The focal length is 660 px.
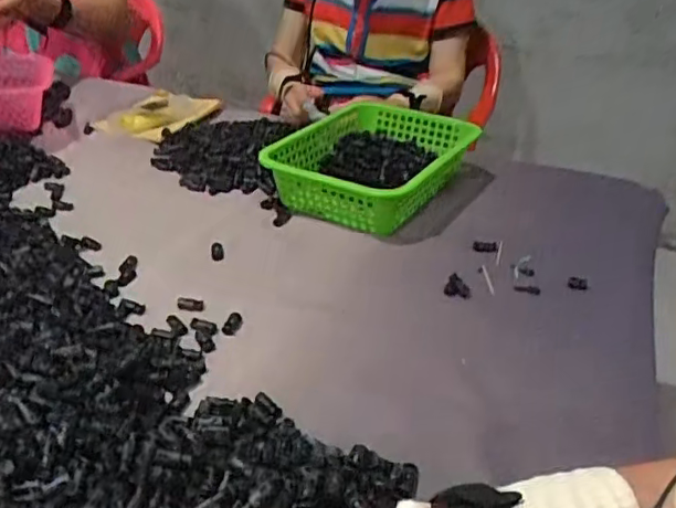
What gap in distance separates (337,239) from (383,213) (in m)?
0.083

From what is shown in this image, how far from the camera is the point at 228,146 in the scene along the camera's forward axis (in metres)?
1.035

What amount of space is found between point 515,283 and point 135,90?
2.655 feet

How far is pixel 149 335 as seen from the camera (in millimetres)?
636

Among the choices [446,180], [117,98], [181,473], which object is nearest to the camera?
[181,473]

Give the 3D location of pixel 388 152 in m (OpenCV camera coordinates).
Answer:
(0.074, -0.148, 0.966)

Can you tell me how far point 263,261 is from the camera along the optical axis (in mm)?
785

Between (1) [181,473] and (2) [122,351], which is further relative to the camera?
(2) [122,351]

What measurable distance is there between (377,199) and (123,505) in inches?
19.11

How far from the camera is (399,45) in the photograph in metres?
1.234

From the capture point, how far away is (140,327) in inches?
25.80

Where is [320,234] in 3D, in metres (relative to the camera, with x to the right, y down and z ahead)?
(-0.021, -0.024, 0.821)

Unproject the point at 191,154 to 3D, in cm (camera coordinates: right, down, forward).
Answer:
(-22.1, -15.1, 99.3)

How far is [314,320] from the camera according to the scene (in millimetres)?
700

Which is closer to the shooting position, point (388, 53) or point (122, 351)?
point (122, 351)

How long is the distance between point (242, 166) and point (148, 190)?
139 mm

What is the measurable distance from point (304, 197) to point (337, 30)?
0.539m

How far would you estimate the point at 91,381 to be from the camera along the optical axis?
1.820 feet

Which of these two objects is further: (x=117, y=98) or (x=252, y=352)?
(x=117, y=98)

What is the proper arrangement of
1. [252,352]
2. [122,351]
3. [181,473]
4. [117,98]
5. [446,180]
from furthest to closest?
1. [117,98]
2. [446,180]
3. [252,352]
4. [122,351]
5. [181,473]

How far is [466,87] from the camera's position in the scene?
1.359 metres

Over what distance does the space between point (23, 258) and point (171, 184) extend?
268 mm

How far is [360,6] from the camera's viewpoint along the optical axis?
1250mm
